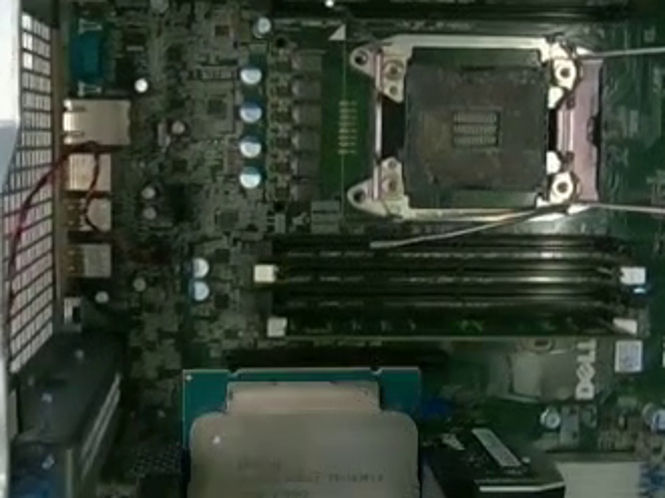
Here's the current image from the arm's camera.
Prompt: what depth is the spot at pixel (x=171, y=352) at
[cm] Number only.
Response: 33.1

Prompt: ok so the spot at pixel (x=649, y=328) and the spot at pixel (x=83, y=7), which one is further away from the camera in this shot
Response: spot at pixel (x=649, y=328)

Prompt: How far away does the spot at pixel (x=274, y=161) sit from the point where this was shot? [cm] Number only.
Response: 32.4

